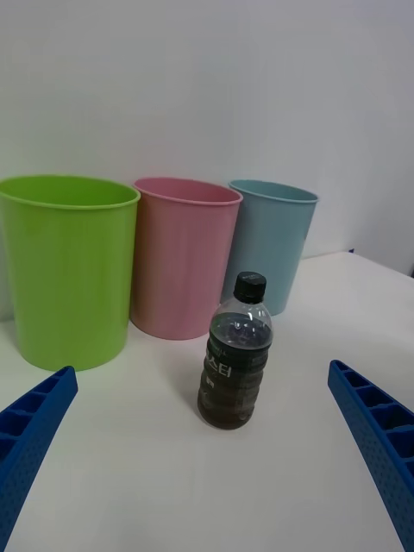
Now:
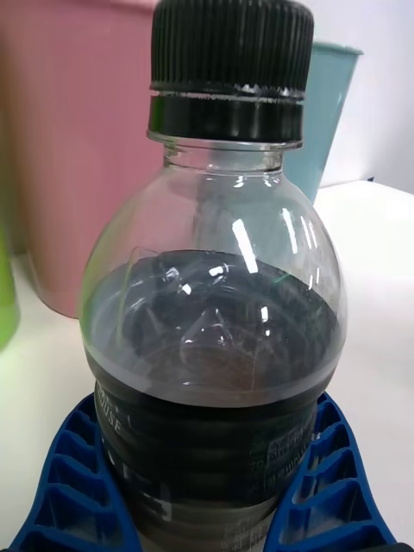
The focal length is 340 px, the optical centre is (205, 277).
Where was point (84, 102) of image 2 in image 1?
[182, 237]
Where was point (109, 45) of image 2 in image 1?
[196, 218]
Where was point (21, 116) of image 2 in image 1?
[152, 240]
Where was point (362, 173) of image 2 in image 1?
[343, 247]
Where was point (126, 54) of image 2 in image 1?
[203, 221]
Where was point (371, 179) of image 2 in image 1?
[351, 251]
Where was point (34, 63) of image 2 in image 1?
[164, 222]
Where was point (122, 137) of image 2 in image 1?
[196, 251]
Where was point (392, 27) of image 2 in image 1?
[356, 157]
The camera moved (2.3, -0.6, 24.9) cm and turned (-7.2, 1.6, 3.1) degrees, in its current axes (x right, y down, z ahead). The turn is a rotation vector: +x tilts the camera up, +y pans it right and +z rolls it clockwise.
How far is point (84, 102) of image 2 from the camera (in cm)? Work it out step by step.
In image 1: (182, 237)
Lens distortion: small
Without the rotation = (182, 237) rotated by (7.2, -1.6, -3.1) degrees = (168, 194)
Parallax in y = 194 - 102 = 92 px
Pixels from centre = 194 - 277 = -83 px
Depth = (focal length · move down - pixels from centre · move ahead) / parallax = (340 · (-0.6) - (-83) · 24.9) / 92 = (-204 - (-2066.7)) / 92 = 1862.7 / 92 = 20.2 cm
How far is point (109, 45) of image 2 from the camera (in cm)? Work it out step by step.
In image 1: (196, 218)
Lens distortion: small
Without the rotation = (196, 218) rotated by (7.2, -1.6, -3.1) degrees = (182, 174)
Parallax in y = 174 - 45 = 129 px
Pixels from centre = 174 - 277 = -103 px
Depth = (focal length · move down - pixels from centre · move ahead) / parallax = (340 · (-0.6) - (-103) · 24.9) / 129 = (-204 - (-2564.7)) / 129 = 2360.7 / 129 = 18.3 cm
